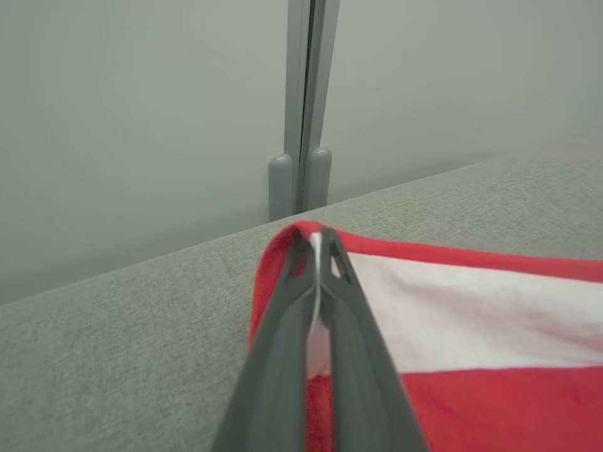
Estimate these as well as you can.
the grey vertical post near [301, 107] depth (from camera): 16.4 inches.
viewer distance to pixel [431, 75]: 18.0 inches.
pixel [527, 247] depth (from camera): 7.4 inches.
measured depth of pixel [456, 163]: 24.4 inches.
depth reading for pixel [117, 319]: 6.0 inches.
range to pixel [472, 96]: 20.2 inches.
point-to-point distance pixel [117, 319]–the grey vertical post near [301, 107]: 13.7 inches.
